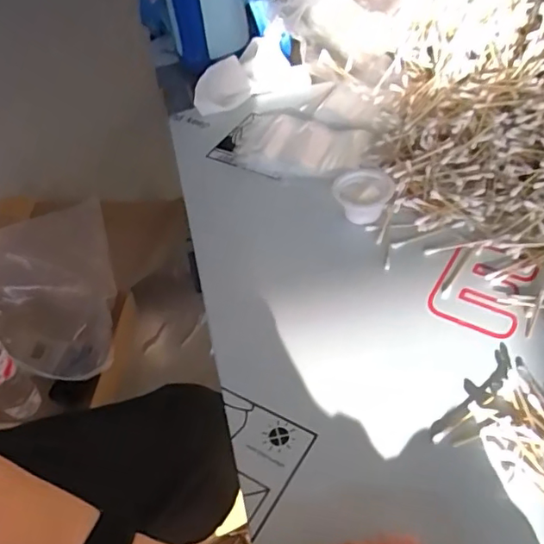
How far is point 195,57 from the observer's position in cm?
70.1

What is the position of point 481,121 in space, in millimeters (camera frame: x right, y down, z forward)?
(200, -141, 537)

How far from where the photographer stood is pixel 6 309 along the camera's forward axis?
1.021 metres

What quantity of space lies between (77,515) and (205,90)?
491 millimetres

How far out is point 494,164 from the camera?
0.511m

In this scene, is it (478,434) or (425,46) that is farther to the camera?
(425,46)

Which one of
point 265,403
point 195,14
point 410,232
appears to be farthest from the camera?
point 195,14

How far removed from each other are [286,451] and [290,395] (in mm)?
43

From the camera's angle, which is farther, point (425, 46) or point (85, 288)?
point (85, 288)

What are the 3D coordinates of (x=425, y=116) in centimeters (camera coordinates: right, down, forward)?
(15.5, -15.5, 57.1)

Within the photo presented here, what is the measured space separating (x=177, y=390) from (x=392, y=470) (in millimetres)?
230

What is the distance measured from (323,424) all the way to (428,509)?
0.089 metres

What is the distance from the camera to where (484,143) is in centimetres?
51.7

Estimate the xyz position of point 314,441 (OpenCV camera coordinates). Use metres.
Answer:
(0.030, 0.119, 0.380)

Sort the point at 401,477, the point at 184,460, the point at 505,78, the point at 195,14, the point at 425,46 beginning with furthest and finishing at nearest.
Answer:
the point at 195,14 > the point at 425,46 > the point at 505,78 > the point at 184,460 > the point at 401,477

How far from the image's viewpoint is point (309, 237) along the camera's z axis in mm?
510

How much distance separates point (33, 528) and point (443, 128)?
0.475 m

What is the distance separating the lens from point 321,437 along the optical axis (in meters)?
0.382

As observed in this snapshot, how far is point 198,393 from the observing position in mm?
520

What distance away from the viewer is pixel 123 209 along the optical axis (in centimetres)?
123.9

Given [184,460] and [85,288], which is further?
[85,288]

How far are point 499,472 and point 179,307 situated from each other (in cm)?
75.6

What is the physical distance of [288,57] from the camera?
2.282 feet
